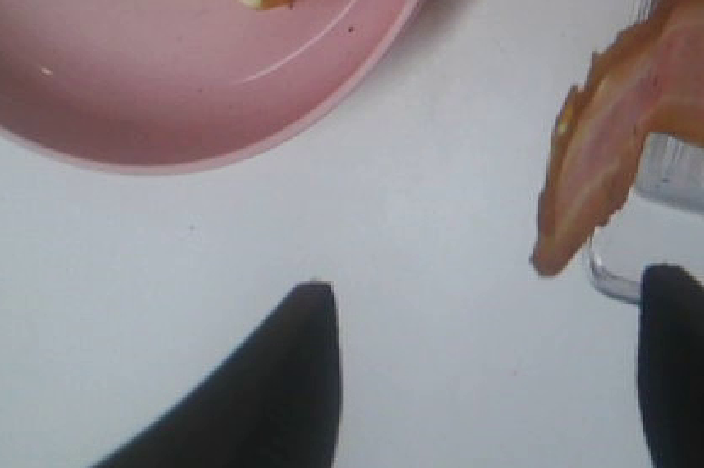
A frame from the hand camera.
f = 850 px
State whether the fingertips appear to the right or left of the round pink plate at column 109, row 68 in the image. -> Right
Would advancing the gripper 5 inches along its pointing direction carry the fingertips beyond the point level with the round pink plate at column 109, row 68? (yes/no) -> No
